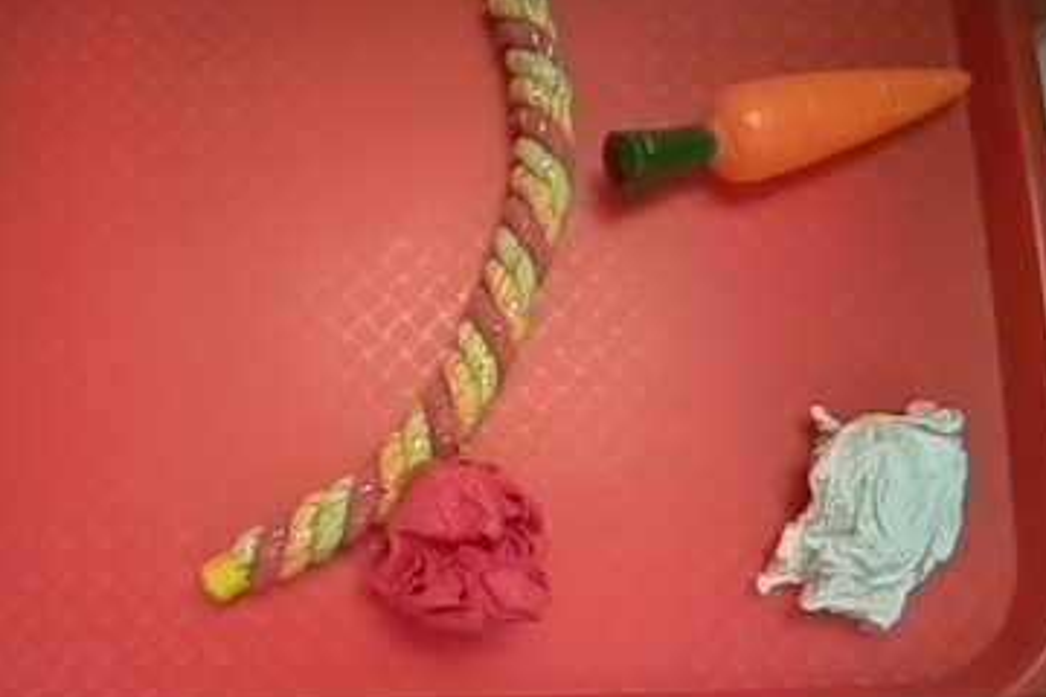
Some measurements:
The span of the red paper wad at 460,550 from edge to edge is 4.6 centimeters.
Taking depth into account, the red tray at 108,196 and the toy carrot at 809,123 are 21.5 centimeters apart.
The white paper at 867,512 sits 26.7 centimeters from the camera.
